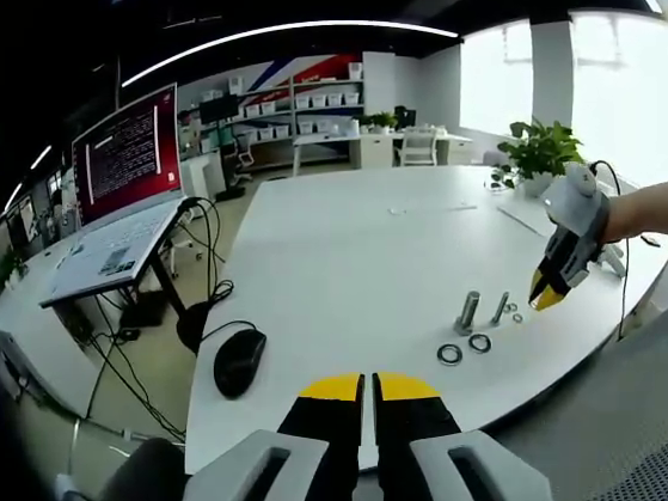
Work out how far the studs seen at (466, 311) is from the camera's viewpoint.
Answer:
0.32 metres.
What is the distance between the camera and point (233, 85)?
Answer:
4.29 metres.
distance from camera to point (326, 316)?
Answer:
0.40 metres.
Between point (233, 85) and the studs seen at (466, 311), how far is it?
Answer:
5.90 metres.
